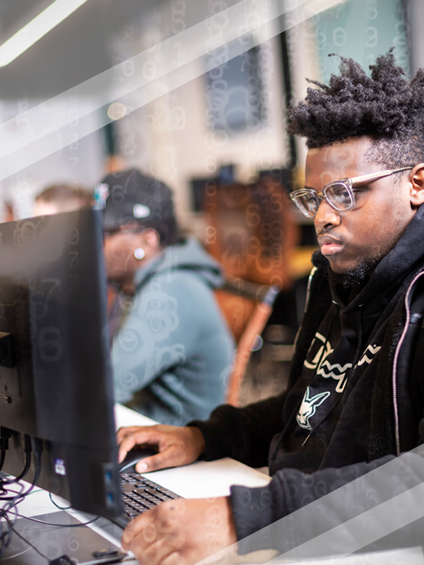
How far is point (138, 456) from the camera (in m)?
1.294
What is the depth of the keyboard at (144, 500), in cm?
113.2
